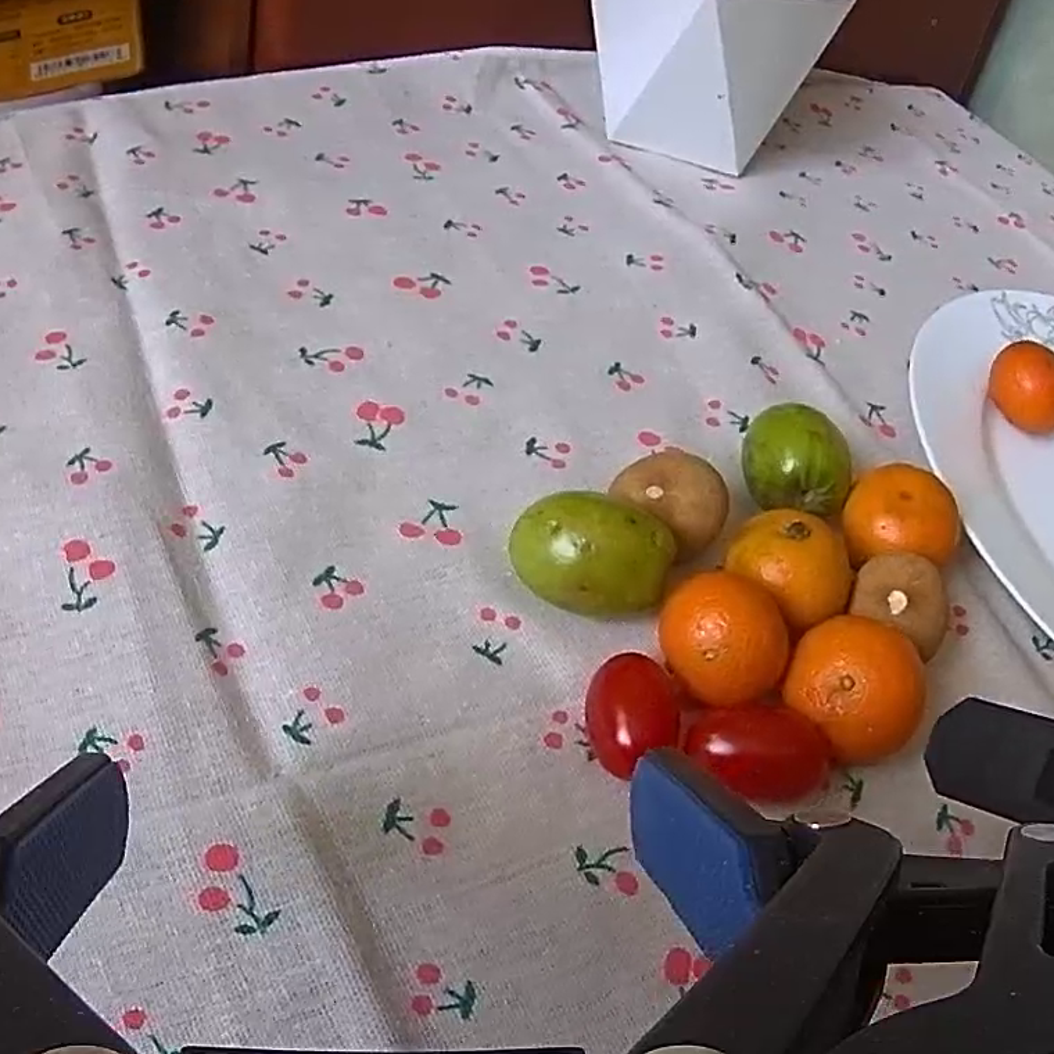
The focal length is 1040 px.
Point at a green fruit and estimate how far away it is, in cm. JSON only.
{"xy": [587, 554], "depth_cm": 21.9}
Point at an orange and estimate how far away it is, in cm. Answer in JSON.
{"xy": [856, 673], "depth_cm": 20.2}
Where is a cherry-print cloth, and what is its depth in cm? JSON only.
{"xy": [178, 409], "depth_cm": 26.2}
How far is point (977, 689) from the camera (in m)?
0.231
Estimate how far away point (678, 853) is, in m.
0.115
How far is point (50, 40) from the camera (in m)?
0.483
